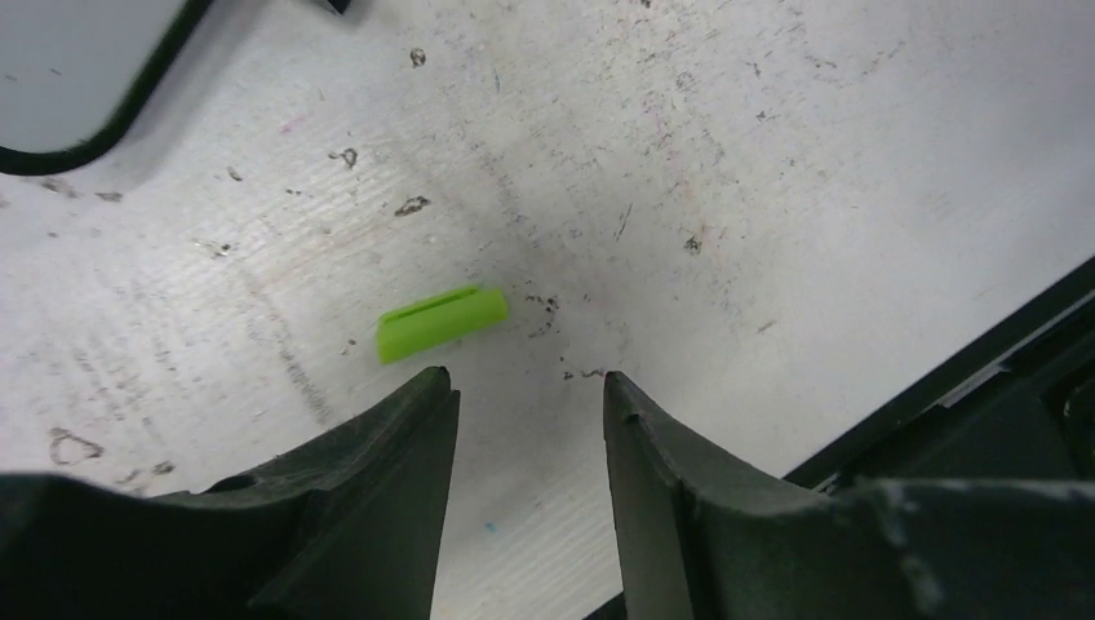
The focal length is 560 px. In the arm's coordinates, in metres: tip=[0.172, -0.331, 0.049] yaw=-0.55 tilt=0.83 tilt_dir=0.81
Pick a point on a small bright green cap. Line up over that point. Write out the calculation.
Small bright green cap: at (444, 320)
Going straight down, the gripper lands at: (504, 359)
Error right in the image ≈ -0.020 m
Error up in the image ≈ 0.014 m
Image right, in the arm's axes = (cos(yaw), sin(yaw)) = (cos(-0.55), sin(-0.55)) = (0.853, -0.523)
Image up, in the arm's axes = (-sin(yaw), cos(yaw)) = (0.523, 0.853)
Move = error right * image right + error up * image up = -0.020 * (0.853, -0.523) + 0.014 * (0.523, 0.853) = (-0.010, 0.022) m
Target = tip + move = (0.172, -0.331) + (-0.010, 0.022) = (0.162, -0.309) m
Distance to move = sqrt((-0.010)^2 + 0.022^2) = 0.024 m
Lined up already (within 0.02 m)? 0.024 >= 0.02, so no
